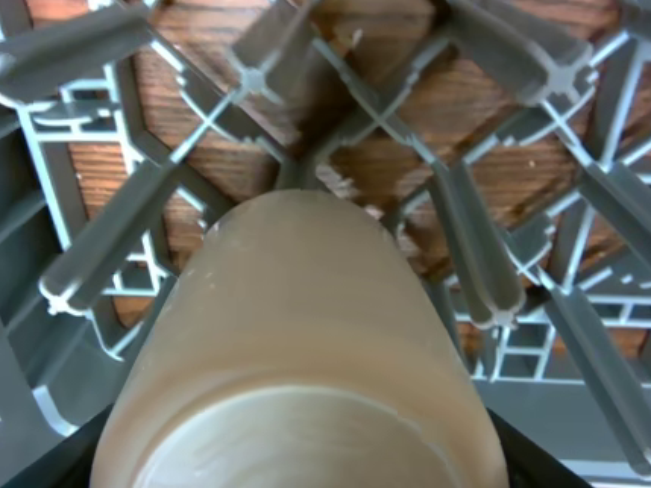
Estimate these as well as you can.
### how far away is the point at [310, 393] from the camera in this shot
Looks like 61 mm.

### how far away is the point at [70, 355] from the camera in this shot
Looks like 207 mm.

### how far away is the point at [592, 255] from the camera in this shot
Looks like 203 mm.

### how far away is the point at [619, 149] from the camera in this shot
Looks like 175 mm.

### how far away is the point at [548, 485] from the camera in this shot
Looks like 64 mm.

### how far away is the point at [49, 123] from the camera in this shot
Looks like 168 mm.

